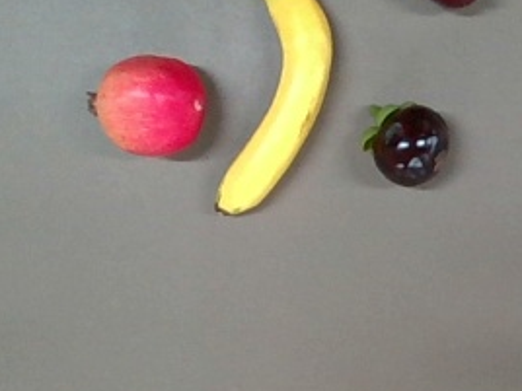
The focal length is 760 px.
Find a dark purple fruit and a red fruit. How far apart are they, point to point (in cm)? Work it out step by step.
Dark purple fruit: pixel (406, 139), depth: about 55.5 cm
Red fruit: pixel (147, 104), depth: about 54.0 cm
Difference in the image plane: about 18.8 cm
Depth difference = 55.5 - 54.0 = 1.5 cm
Straight-line distance = sqrt(difference in the image plane^2 + depth difference^2) = sqrt(18.8^2 + 1.5^2) = 18.9 cm
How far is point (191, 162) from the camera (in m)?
0.613
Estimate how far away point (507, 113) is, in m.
0.598
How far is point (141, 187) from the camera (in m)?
0.618
